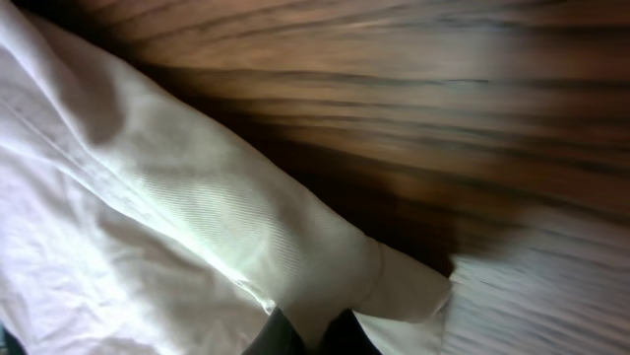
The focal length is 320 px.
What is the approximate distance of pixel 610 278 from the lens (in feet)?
0.239

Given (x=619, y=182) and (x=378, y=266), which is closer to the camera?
(x=619, y=182)

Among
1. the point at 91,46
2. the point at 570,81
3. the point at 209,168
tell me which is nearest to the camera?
the point at 570,81

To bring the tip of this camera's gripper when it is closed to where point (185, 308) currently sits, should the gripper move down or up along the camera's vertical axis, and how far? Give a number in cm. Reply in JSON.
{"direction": "down", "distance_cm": 3.5}

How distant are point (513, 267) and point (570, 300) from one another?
14mm

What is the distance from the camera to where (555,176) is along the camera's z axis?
0.070 metres

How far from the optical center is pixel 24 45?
125 mm

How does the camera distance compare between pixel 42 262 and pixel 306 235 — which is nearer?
pixel 306 235

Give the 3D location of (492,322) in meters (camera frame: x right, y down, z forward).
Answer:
(0.053, 0.043, 0.093)

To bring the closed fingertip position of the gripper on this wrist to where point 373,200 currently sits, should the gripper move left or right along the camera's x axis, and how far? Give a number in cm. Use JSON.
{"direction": "right", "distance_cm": 1.9}

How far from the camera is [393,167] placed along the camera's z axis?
0.294 feet

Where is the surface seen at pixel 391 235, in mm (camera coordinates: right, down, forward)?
(25, 18, 99)

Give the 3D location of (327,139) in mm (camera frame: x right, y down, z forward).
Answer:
(5, -11, 97)

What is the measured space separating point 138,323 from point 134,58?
157 millimetres

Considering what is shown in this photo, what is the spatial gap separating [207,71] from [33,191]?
0.605 ft

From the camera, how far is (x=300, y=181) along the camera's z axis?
109mm

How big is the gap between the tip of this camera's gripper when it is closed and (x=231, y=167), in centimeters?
4.6

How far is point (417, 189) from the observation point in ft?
0.290

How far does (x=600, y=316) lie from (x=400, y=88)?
7.4 centimetres

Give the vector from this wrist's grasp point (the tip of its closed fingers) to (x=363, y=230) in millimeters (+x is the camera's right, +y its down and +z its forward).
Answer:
(17, -17, 9)

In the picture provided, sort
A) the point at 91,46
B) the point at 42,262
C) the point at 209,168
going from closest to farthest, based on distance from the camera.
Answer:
the point at 209,168 < the point at 91,46 < the point at 42,262

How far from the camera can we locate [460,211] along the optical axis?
0.084 metres

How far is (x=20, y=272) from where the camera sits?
24.1 cm

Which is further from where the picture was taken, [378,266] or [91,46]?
[91,46]

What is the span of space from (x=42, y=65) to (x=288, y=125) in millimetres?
104

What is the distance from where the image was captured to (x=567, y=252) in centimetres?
7.5

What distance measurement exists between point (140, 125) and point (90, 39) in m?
0.060
